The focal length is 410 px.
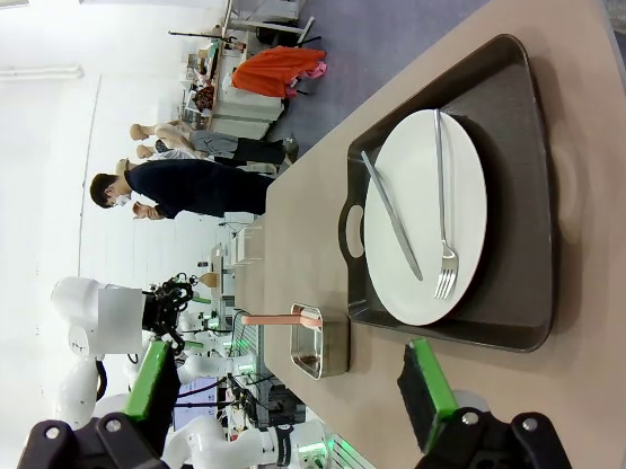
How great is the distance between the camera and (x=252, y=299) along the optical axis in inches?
98.46

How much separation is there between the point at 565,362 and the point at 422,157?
11.73 inches

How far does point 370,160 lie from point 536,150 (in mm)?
317

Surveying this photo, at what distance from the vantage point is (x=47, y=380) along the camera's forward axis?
3.770m

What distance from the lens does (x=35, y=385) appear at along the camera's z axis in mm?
3708

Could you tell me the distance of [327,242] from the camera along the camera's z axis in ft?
2.727

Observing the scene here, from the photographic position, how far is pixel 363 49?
260.6 cm

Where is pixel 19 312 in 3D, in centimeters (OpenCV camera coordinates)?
(-329.0, 87.2, 370.8)

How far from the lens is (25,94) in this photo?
3.767 metres

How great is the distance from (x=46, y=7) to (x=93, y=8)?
543 mm

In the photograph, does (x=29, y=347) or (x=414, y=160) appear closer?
(x=414, y=160)

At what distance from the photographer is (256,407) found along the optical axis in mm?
2217

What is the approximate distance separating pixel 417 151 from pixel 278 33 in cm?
377.7

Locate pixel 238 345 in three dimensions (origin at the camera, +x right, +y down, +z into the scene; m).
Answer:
(-0.528, 0.792, 2.813)

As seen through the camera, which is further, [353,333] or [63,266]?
[63,266]

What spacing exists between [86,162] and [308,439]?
4.143 meters

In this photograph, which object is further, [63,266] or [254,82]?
[63,266]

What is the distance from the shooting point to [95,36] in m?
3.669

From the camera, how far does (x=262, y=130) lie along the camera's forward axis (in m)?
4.553

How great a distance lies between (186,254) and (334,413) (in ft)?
13.176

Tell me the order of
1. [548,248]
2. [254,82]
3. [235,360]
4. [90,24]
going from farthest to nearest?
[90,24]
[254,82]
[235,360]
[548,248]

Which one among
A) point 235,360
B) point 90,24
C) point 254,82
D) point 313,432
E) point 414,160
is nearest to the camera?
point 414,160

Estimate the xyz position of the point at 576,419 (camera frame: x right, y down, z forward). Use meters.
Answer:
(0.221, 0.152, 0.265)
